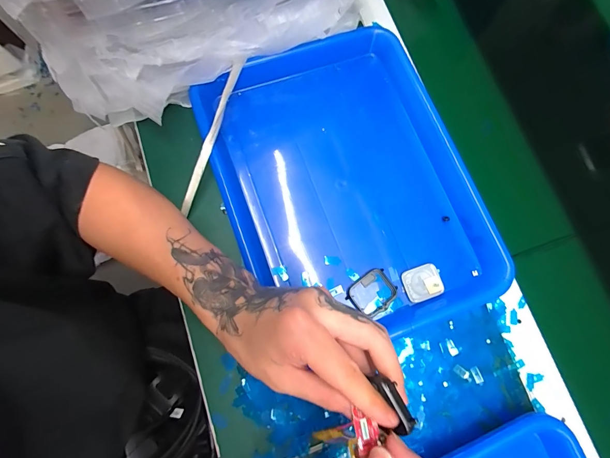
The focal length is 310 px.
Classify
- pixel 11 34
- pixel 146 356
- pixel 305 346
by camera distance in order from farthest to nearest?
pixel 11 34 > pixel 146 356 > pixel 305 346

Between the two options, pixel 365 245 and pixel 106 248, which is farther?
pixel 365 245

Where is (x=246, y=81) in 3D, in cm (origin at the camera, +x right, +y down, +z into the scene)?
(-6.6, -16.9, 35.5)

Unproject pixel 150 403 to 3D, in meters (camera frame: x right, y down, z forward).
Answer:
(-0.171, 0.194, 0.344)

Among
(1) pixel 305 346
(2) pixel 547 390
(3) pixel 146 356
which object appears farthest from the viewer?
(3) pixel 146 356

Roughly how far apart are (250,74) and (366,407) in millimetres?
343

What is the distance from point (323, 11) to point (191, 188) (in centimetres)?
23.2

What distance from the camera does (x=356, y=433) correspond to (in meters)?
0.185

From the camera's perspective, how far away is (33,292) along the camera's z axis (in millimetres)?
267

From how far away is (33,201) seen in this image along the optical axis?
25.2cm

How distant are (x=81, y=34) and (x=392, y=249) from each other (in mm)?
343

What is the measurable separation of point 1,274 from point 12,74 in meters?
1.297

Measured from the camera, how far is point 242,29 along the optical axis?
0.315m

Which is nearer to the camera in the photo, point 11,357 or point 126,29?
point 11,357

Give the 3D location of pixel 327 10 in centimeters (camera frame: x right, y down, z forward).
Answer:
(2.5, -23.2, 32.6)

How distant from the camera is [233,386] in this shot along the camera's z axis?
0.295 metres

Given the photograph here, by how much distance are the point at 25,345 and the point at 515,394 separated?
1.434ft

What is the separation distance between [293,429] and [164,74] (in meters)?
0.364

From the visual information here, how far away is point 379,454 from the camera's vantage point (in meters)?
0.169

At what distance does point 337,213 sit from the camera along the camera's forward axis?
0.334 meters

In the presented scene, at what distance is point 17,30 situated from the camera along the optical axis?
1055 millimetres

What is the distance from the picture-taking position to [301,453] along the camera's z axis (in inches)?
11.16

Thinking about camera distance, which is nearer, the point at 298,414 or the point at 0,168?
the point at 0,168
